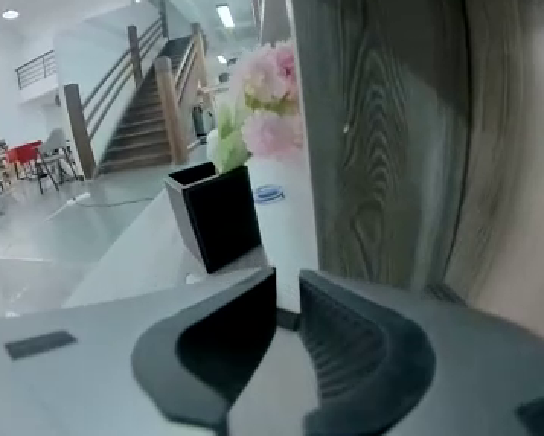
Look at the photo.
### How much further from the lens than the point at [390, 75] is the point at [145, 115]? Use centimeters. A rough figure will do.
314cm

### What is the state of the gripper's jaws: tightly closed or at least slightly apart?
Slightly apart

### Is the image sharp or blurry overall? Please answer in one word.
Blurry

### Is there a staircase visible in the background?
Yes, a staircase is visible in the background.

